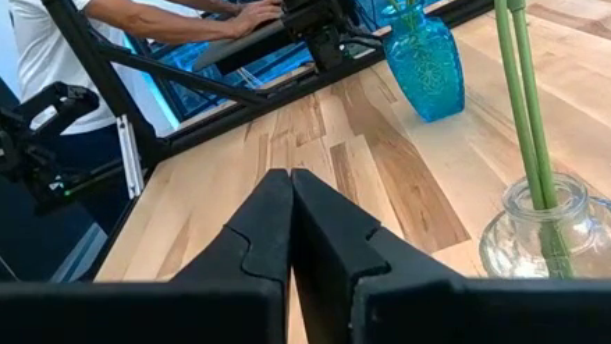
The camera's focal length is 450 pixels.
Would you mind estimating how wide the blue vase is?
66 mm

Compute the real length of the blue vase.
125 mm

